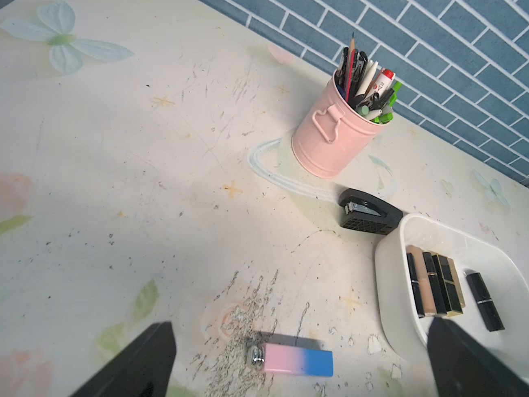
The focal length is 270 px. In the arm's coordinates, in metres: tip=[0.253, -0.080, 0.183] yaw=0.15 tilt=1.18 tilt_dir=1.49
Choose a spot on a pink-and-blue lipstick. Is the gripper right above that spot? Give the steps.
Pink-and-blue lipstick: at (275, 358)
Going straight down, the gripper lands at: (192, 363)
Offset right in the image ≈ 0.067 m
Offset up in the image ≈ 0.004 m
Image right, in the arm's axes = (cos(yaw), sin(yaw)) = (cos(0.15), sin(0.15)) = (0.989, 0.149)
Image up, in the arm's axes = (-sin(yaw), cos(yaw)) = (-0.149, 0.989)
Move = offset right * image right + offset up * image up = 0.067 * (0.989, 0.149) + 0.004 * (-0.149, 0.989) = (0.066, 0.014) m
Goal = tip + move = (0.253, -0.080) + (0.066, 0.014) = (0.319, -0.066) m
Distance to move = sqrt(0.066^2 + 0.014^2) = 0.067 m
Lined up (within 0.02 m)? 0.067 >= 0.02, so no
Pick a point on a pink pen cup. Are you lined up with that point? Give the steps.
Pink pen cup: at (331, 135)
Going straight down, the gripper lands at: (192, 363)
Offset right in the image ≈ 0.104 m
Offset up in the image ≈ 0.223 m
Image right, in the arm's axes = (cos(yaw), sin(yaw)) = (cos(0.15), sin(0.15)) = (0.989, 0.149)
Image up, in the arm's axes = (-sin(yaw), cos(yaw)) = (-0.149, 0.989)
Move = offset right * image right + offset up * image up = 0.104 * (0.989, 0.149) + 0.223 * (-0.149, 0.989) = (0.070, 0.236) m
Goal = tip + move = (0.253, -0.080) + (0.070, 0.236) = (0.323, 0.156) m
Distance to move = sqrt(0.070^2 + 0.236^2) = 0.246 m
Lined up (within 0.02 m)? 0.246 >= 0.02, so no
